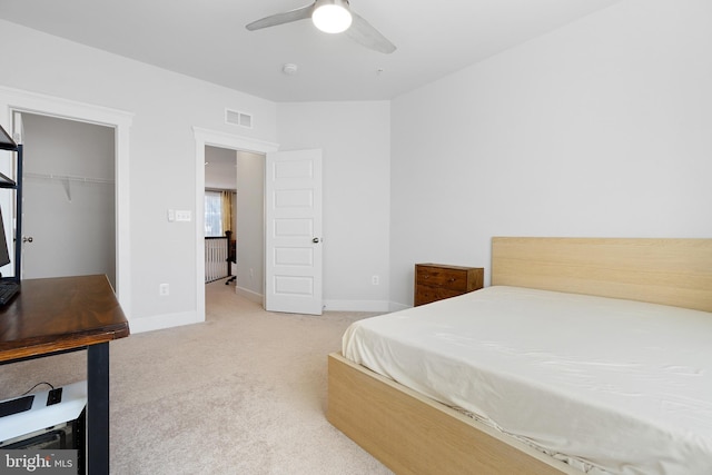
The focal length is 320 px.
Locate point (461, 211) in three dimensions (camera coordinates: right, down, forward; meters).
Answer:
(1.07, -0.26, 3.25)

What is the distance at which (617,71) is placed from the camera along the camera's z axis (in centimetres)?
226

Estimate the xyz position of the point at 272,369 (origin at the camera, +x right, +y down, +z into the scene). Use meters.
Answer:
(-0.60, 0.94, 2.28)

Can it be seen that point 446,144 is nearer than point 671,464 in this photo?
No

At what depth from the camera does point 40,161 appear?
3.78 m

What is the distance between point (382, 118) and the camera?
4.01 m

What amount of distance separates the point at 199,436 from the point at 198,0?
109 inches

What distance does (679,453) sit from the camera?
71cm

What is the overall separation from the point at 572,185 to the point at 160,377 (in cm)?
329

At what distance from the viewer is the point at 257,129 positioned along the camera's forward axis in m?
3.93

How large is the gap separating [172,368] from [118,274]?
130 cm

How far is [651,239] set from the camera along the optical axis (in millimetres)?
2105

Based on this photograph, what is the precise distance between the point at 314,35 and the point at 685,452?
10.3ft

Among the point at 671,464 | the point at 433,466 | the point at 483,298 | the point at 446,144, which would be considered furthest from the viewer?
the point at 446,144

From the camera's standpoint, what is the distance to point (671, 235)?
2.06m

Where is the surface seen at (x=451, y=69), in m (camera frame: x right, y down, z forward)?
(0.96, -1.70, 3.24)

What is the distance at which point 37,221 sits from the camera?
3785 mm

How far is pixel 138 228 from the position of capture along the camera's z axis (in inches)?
123

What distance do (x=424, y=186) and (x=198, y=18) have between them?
2541mm

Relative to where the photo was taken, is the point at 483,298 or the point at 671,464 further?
the point at 483,298

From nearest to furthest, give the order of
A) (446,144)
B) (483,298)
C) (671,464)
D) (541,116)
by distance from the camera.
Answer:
1. (671,464)
2. (483,298)
3. (541,116)
4. (446,144)

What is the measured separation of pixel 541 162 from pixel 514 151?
0.86ft

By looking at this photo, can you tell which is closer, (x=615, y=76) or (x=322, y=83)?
(x=615, y=76)
